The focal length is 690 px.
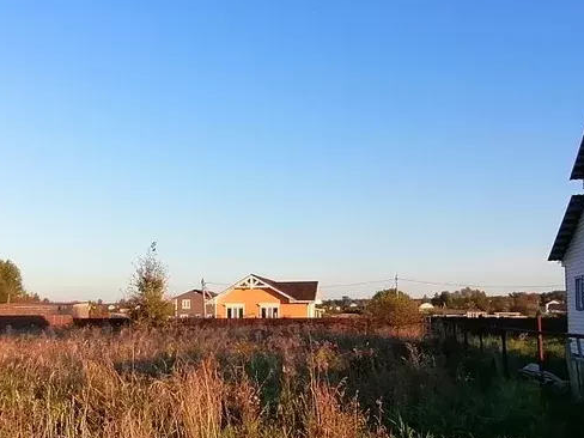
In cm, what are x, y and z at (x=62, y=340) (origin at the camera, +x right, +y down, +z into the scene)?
(-448, 238, 1303)

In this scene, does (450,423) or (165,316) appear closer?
(450,423)

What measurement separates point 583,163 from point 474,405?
17.7 metres

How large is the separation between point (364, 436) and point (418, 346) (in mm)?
7190

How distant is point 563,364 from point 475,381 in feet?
18.2

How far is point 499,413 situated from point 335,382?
2070mm

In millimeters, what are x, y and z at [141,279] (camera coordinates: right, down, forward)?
(-5559, 2257, 24987)

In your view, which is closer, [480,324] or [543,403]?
[543,403]

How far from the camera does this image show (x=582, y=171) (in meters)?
22.2

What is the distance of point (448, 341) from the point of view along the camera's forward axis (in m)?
14.1

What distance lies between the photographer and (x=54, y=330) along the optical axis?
20.4m

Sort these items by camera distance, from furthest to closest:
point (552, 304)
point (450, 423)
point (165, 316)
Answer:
point (552, 304) > point (165, 316) > point (450, 423)

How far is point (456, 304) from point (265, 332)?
56.8 meters

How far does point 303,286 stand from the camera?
67746 mm

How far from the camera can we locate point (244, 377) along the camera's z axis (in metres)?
6.54

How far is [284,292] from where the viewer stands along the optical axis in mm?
62535

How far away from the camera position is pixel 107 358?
9.28 metres

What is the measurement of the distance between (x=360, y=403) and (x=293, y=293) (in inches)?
2359

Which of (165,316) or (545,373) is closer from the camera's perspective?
(545,373)

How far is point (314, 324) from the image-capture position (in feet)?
86.9

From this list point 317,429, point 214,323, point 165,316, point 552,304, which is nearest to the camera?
point 317,429

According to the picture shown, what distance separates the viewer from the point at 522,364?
12687 mm

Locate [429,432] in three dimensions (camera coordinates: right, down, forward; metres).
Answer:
(1.04, 1.66, 5.37)
